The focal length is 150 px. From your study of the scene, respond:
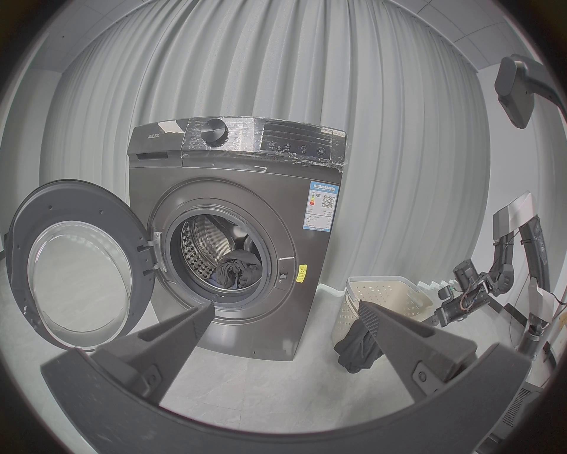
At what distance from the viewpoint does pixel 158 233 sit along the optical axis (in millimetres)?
380

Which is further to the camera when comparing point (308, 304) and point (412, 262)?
point (412, 262)

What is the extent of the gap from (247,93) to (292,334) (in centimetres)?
120.2

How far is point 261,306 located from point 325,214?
1.086ft

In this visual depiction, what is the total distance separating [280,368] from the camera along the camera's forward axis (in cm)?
50.1

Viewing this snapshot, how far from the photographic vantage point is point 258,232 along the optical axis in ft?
1.23

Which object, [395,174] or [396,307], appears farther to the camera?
[395,174]

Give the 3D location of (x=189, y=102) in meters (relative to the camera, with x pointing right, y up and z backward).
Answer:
(-0.587, 0.782, -0.700)

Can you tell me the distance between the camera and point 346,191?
92.9 centimetres

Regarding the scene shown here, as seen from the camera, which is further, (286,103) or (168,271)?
(286,103)

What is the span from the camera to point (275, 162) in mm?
317

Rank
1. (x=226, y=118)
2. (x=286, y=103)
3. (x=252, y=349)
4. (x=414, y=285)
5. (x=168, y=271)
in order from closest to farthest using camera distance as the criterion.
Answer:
(x=226, y=118) → (x=168, y=271) → (x=252, y=349) → (x=414, y=285) → (x=286, y=103)

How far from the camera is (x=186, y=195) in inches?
13.82

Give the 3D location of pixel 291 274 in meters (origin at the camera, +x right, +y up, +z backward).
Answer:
(0.022, -0.127, -0.403)

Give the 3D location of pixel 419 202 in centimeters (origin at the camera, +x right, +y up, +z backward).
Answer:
(104.1, 18.8, -91.3)

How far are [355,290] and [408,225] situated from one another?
28.82 inches

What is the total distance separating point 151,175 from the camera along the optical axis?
0.33 metres

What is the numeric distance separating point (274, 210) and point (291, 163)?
0.370ft

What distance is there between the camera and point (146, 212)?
35.7cm

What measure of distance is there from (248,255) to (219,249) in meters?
0.21

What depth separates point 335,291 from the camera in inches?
41.96

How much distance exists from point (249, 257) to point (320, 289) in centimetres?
76.6

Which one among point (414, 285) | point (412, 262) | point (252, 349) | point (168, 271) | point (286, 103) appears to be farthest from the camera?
point (412, 262)
